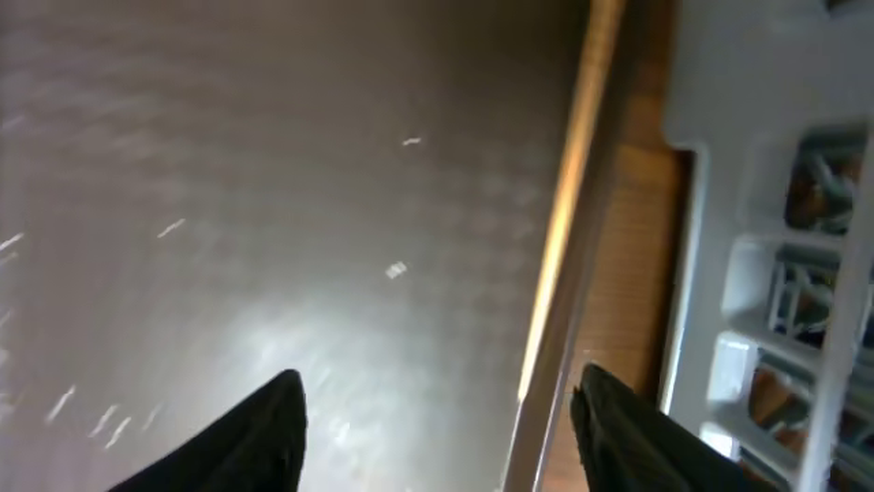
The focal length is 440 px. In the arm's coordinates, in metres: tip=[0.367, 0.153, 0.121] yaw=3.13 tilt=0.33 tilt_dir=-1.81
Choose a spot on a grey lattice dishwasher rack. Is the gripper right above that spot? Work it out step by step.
Grey lattice dishwasher rack: at (765, 205)
Spot straight below the gripper: (413, 287)
Offset right in the picture ≈ 0.131 m
Offset up in the picture ≈ 0.043 m
Picture right, in the arm's axes = (cos(yaw), sin(yaw)) = (cos(3.13), sin(3.13)) = (-1.000, 0.012)
Picture up, in the arm's axes = (-sin(yaw), cos(yaw)) = (-0.012, -1.000)
Move = offset right · picture right + offset up · picture up = 0.131 · (-1.000, 0.012) + 0.043 · (-0.012, -1.000) = (-0.132, -0.041) m
New position = tip + move = (0.367, 0.153) + (-0.132, -0.041) = (0.235, 0.112) m
Length of the move = √((-0.132)² + (-0.041)²) = 0.138 m
Lined up (within 0.02 m)? 0.138 ≥ 0.02, so no
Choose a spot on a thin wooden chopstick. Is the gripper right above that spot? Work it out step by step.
Thin wooden chopstick: at (566, 204)
Spot straight below the gripper: (413, 287)
Offset right in the picture ≈ 0.075 m
Offset up in the picture ≈ 0.042 m
Picture right, in the arm's axes = (cos(yaw), sin(yaw)) = (cos(3.13), sin(3.13)) = (-1.000, 0.012)
Picture up, in the arm's axes = (-sin(yaw), cos(yaw)) = (-0.012, -1.000)
Move = offset right · picture right + offset up · picture up = 0.075 · (-1.000, 0.012) + 0.042 · (-0.012, -1.000) = (-0.076, -0.041) m
New position = tip + move = (0.367, 0.153) + (-0.076, -0.041) = (0.291, 0.112) m
Length of the move = √((-0.076)² + (-0.041)²) = 0.086 m
Lined up (within 0.02 m)? 0.086 ≥ 0.02, so no
